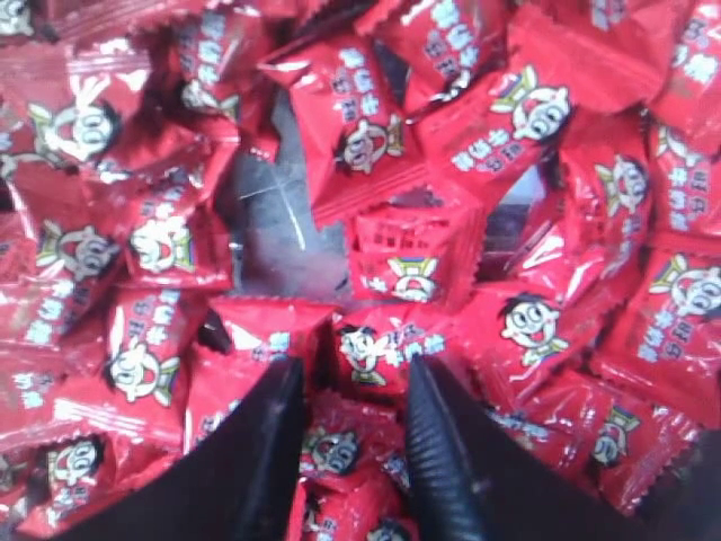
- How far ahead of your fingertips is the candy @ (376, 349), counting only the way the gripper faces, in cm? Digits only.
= 1.3
